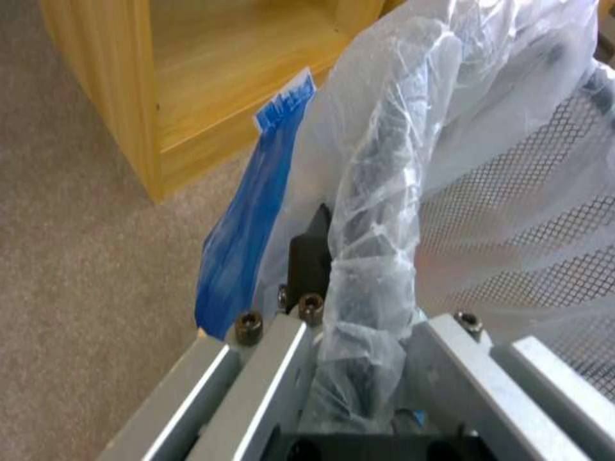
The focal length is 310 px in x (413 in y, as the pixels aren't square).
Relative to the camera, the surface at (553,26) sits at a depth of 13.2 centimetres.
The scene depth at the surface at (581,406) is 6.4 centimetres.
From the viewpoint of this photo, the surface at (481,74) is 11.7 centimetres away.
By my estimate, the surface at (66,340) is 41.8 centimetres from the camera.
